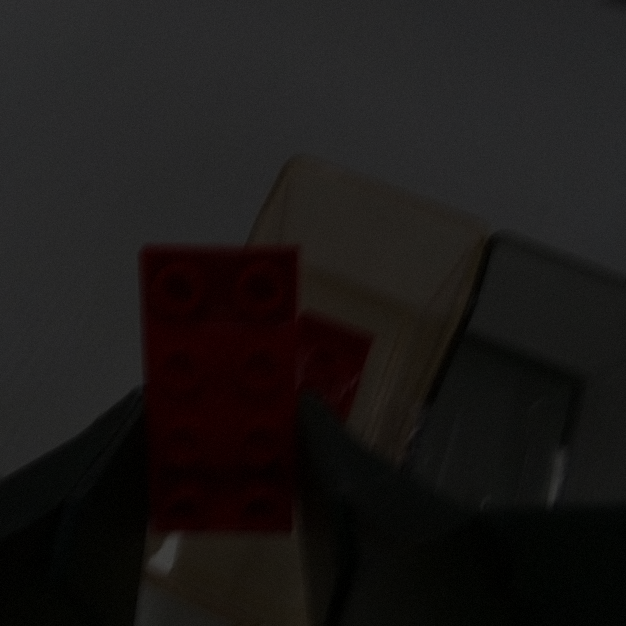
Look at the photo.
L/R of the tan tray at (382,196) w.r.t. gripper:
right
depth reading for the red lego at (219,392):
0.126 m
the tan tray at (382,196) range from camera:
0.230 m
